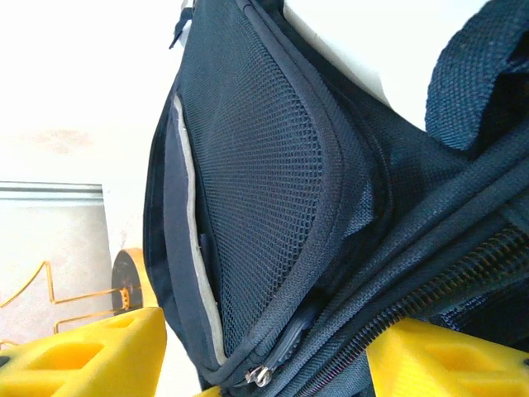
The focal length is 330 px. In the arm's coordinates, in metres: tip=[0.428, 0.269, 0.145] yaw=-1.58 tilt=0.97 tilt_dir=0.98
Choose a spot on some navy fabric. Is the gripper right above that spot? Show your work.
Navy fabric: at (489, 50)
Spot straight below the gripper: (273, 324)
Error right in the picture ≈ 0.051 m
Error up in the picture ≈ 0.066 m
Picture right, in the arm's axes = (cos(yaw), sin(yaw)) = (cos(-1.58), sin(-1.58)) = (-0.009, -1.000)
Picture up, in the arm's axes = (-sin(yaw), cos(yaw)) = (1.000, -0.009)
Move = error right × picture right + error up × picture up = 0.051 × (-0.009, -1.000) + 0.066 × (1.000, -0.009) = (0.066, -0.052) m
Goal = tip + move = (0.428, 0.269) + (0.066, -0.052) = (0.494, 0.217) m
Length of the move = √(0.066² + (-0.052)²) = 0.084 m
Lined up (within 0.02 m)? 0.084 ≥ 0.02, so no
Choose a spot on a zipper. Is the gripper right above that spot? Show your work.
Zipper: at (500, 260)
Spot straight below the gripper: (273, 324)
Error right in the picture ≈ 0.050 m
Error up in the picture ≈ 0.022 m
Picture right, in the arm's axes = (cos(yaw), sin(yaw)) = (cos(-1.58), sin(-1.58)) = (-0.009, -1.000)
Picture up, in the arm's axes = (-sin(yaw), cos(yaw)) = (1.000, -0.009)
Move = error right × picture right + error up × picture up = 0.050 × (-0.009, -1.000) + 0.022 × (1.000, -0.009) = (0.022, -0.050) m
Goal = tip + move = (0.428, 0.269) + (0.022, -0.050) = (0.450, 0.219) m
Length of the move = √(0.022² + (-0.050)²) = 0.055 m
Lined up (within 0.02 m)? 0.055 ≥ 0.02, so no
